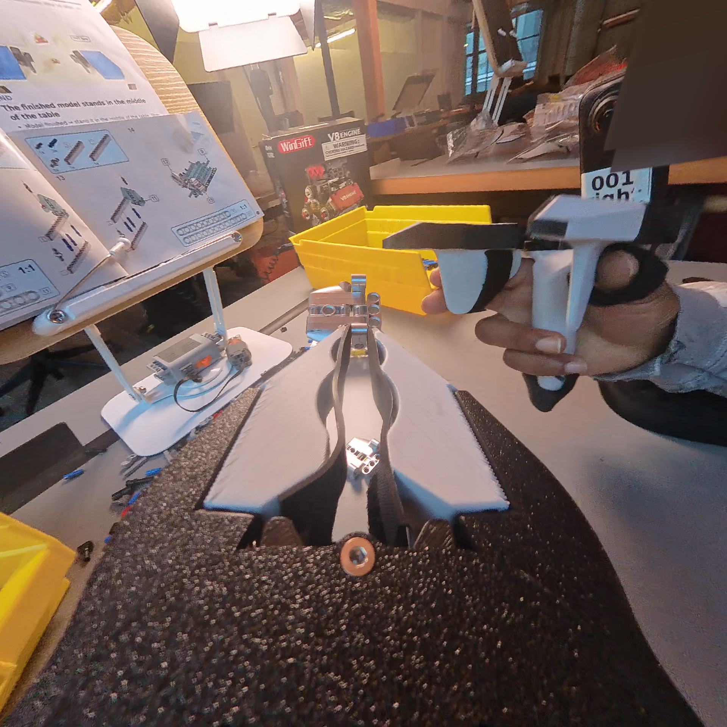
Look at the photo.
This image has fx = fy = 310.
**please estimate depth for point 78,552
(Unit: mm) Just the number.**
253

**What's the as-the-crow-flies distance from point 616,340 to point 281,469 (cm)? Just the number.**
22.9

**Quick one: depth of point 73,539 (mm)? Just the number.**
269

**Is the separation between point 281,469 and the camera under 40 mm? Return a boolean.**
false

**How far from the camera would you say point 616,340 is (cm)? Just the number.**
20.0

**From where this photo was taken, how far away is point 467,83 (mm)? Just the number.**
4636

